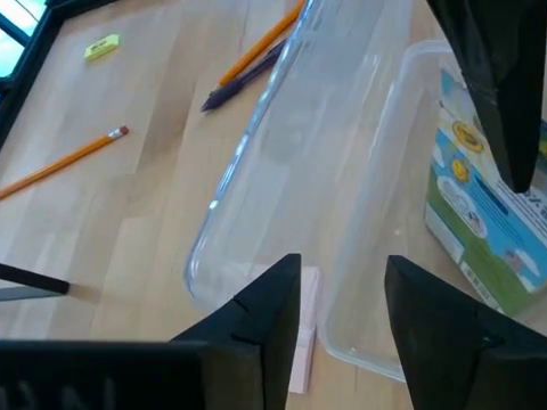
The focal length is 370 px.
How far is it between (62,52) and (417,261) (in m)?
0.578

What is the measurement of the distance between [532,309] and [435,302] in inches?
6.28

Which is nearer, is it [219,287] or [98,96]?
[219,287]

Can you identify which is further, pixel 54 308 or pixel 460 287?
pixel 54 308

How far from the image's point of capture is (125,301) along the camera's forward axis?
0.304 meters

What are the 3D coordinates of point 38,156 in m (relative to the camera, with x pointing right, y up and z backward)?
(-0.275, 0.057, -0.461)

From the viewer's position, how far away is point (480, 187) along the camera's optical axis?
0.144 metres

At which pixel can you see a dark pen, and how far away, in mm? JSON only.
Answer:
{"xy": [234, 84], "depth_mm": 358}

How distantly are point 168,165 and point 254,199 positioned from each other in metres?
0.109

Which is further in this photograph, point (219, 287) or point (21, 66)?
point (21, 66)

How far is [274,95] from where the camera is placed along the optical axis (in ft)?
1.105

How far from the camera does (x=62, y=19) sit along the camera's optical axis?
60.5 cm

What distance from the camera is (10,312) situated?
1.169ft

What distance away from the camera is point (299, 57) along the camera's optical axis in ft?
1.139

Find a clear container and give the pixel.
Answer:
(376, 262)

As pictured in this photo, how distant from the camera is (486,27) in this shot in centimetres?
8.4

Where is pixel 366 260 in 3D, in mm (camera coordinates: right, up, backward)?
(60, -36, -235)

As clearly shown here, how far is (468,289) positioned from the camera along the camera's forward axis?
0.201 meters

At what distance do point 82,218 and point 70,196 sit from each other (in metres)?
0.040
